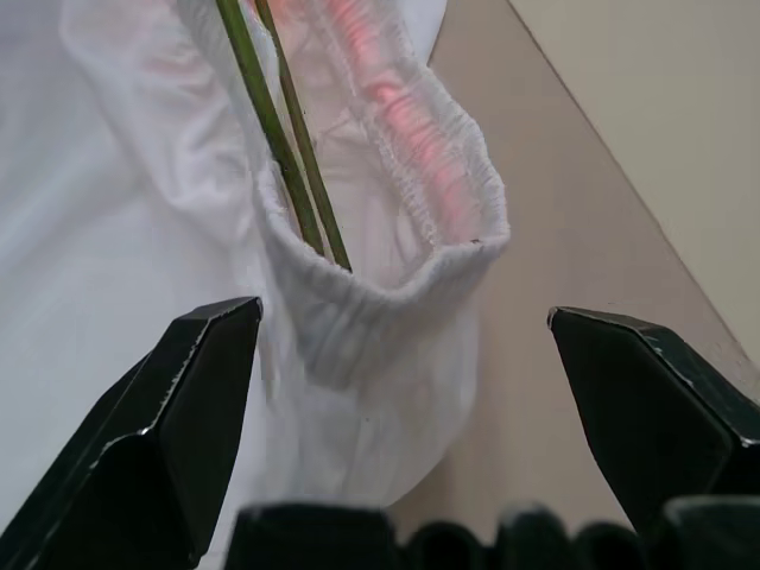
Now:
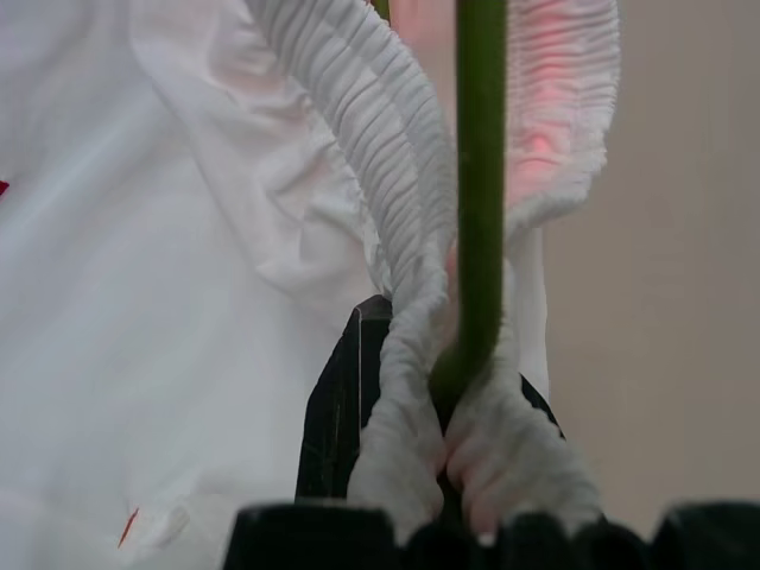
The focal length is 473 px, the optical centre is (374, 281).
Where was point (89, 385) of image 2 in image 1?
out of view
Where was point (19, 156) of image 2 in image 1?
out of view
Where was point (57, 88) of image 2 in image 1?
out of view
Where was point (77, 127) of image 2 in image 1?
out of view
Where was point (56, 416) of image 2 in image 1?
out of view
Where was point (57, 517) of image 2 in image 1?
out of view
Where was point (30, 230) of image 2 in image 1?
out of view
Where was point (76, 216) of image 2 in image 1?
out of view
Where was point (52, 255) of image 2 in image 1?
out of view
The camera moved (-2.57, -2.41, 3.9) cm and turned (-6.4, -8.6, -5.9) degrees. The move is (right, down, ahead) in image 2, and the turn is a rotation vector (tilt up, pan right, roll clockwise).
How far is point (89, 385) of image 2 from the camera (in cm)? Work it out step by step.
In image 1: out of view, so can't triangulate
Estimated depth ≈ 19.9 cm
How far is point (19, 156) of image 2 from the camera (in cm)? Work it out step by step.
In image 1: out of view, so can't triangulate
Estimated depth ≈ 21.3 cm
